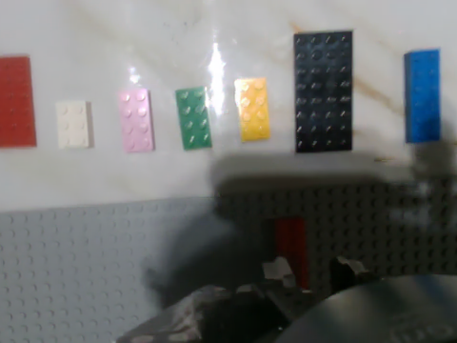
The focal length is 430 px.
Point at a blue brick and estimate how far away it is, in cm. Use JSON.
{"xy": [423, 94], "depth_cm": 23.4}
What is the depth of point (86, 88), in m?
0.24
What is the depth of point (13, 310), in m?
0.25
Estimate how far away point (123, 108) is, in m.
0.23
